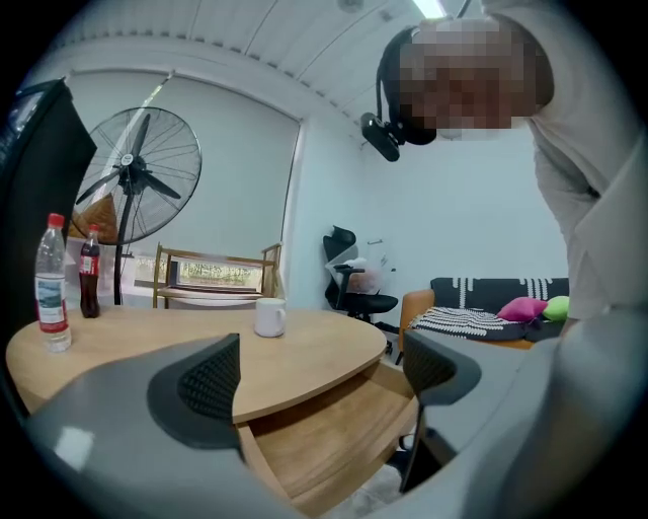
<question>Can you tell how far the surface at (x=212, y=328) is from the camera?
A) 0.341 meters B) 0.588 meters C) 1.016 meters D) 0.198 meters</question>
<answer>A</answer>
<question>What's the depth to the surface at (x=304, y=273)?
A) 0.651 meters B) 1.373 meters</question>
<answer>B</answer>
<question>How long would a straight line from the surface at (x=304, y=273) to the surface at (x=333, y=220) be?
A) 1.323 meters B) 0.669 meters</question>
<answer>B</answer>
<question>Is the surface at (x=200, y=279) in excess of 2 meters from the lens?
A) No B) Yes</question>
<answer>A</answer>
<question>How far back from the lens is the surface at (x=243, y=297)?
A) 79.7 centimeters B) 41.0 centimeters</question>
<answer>A</answer>
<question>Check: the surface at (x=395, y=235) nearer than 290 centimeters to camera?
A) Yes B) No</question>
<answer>A</answer>
